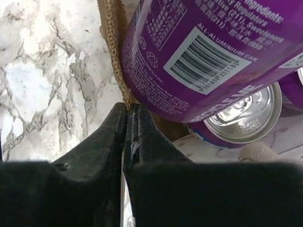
From fingertips to the purple beverage can at <227, 15>, what's the distance? -> 85 millimeters
